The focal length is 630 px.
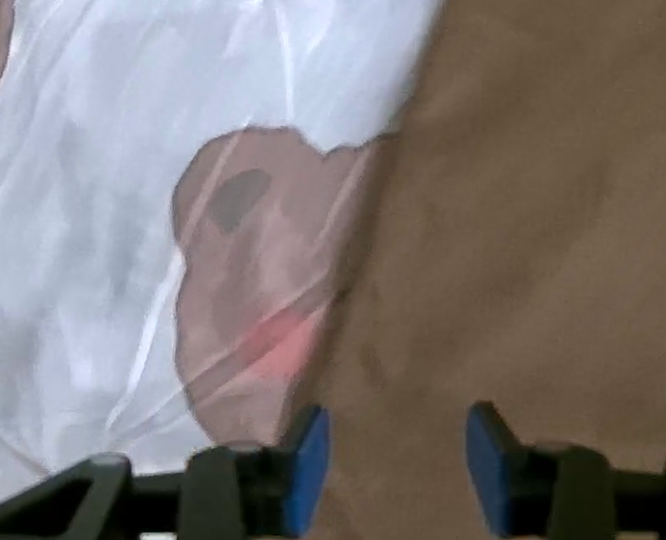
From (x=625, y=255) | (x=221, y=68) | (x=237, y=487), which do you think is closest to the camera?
(x=237, y=487)

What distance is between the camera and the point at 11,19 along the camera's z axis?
0.338 metres

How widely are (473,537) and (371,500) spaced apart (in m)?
0.050

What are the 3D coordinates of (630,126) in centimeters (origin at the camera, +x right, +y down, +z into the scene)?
(14.5, -7.2, 27.8)

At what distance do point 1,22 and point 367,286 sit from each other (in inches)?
11.42

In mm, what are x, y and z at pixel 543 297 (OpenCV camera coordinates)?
(94, 13, 271)

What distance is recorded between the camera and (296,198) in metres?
0.300

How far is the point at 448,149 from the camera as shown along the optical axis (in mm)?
281

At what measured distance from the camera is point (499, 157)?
0.916 feet

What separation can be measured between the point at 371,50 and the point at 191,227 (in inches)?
5.00

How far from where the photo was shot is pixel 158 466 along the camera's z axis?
0.282 metres

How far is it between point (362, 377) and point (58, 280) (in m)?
0.163

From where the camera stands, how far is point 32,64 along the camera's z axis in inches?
13.01

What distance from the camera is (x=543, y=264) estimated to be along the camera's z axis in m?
0.273

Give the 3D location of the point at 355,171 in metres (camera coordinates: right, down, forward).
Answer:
(0.011, -0.047, 0.298)

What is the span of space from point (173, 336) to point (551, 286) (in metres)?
0.178

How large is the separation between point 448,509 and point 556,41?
0.762 ft

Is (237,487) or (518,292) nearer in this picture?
(237,487)

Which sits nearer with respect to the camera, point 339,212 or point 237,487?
point 237,487

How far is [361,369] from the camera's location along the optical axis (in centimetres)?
27.7

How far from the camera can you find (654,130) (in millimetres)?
277

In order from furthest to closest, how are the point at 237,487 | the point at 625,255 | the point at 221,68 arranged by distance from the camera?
the point at 221,68 → the point at 625,255 → the point at 237,487

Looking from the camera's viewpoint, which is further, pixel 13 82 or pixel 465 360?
pixel 13 82
